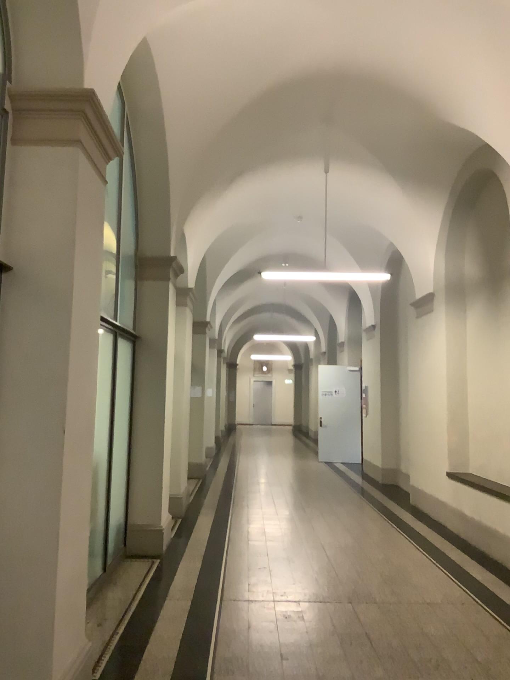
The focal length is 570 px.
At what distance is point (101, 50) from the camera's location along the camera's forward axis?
290 centimetres

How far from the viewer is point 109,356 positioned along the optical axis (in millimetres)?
4855

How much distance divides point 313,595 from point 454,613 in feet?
3.42

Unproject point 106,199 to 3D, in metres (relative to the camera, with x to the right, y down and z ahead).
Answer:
(-0.86, -0.78, 3.31)

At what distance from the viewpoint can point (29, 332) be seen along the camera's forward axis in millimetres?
2684

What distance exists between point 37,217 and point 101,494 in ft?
8.81

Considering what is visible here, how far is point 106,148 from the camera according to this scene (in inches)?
121

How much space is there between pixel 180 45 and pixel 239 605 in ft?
14.4

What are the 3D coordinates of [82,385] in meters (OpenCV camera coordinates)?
(-0.83, 0.25, 2.75)

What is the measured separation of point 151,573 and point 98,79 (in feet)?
12.6

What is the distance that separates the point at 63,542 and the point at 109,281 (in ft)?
8.28

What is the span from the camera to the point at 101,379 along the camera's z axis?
4773 millimetres

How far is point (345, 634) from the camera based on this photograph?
376cm

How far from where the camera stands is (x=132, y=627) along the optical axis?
12.5 feet

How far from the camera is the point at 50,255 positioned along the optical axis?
8.89ft

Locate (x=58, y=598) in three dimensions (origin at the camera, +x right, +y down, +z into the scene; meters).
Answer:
(-0.88, 1.20, 2.56)

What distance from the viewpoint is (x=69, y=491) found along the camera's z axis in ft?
8.67
